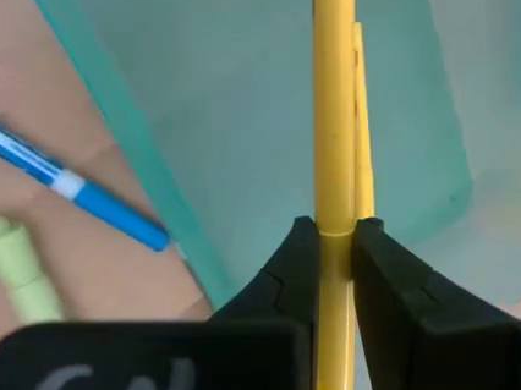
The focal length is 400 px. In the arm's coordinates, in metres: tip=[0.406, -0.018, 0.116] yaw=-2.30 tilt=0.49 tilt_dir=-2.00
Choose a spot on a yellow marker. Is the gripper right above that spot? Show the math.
Yellow marker: at (334, 99)
Spot straight below the gripper: (216, 167)
Gap right in the picture: about -0.005 m (as if seen from straight overhead; perspective puts the point's pixel right of the landing spot)
Gap up in the picture: about 0.039 m
Picture right, in the arm's axes = (cos(yaw), sin(yaw)) = (cos(-2.30), sin(-2.30)) = (-0.666, -0.746)
Picture up, in the arm's axes = (-sin(yaw), cos(yaw)) = (0.746, -0.666)
Move = gap right * picture right + gap up * picture up = -0.005 * (-0.666, -0.746) + 0.039 * (0.746, -0.666) = (0.032, -0.022) m
Target = tip + move = (0.406, -0.018) + (0.032, -0.022) = (0.438, -0.040) m
Length of the move = sqrt(0.032^2 + (-0.022)^2) = 0.039 m
Lined up (within 0.02 m)? 0.039 >= 0.02, so no
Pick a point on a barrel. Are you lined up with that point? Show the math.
Barrel: at (334, 213)
Spot straight below the gripper: (216, 167)
Gap right in the picture: about -0.005 m (as if seen from straight overhead; perspective puts the point's pixel right of the landing spot)
Gap up in the picture: about 0.012 m (as if seen from straight overhead; perspective puts the point's pixel below the landing spot)
Picture right, in the arm's axes = (cos(yaw), sin(yaw)) = (cos(-2.30), sin(-2.30)) = (-0.666, -0.746)
Picture up, in the arm's axes = (-sin(yaw), cos(yaw)) = (0.746, -0.666)
Move = gap right * picture right + gap up * picture up = -0.005 * (-0.666, -0.746) + 0.012 * (0.746, -0.666) = (0.012, -0.004) m
Target = tip + move = (0.406, -0.018) + (0.012, -0.004) = (0.418, -0.022) m
Length of the move = sqrt(0.012^2 + (-0.004)^2) = 0.013 m
Lined up (within 0.02 m)? 0.013 < 0.02, so yes
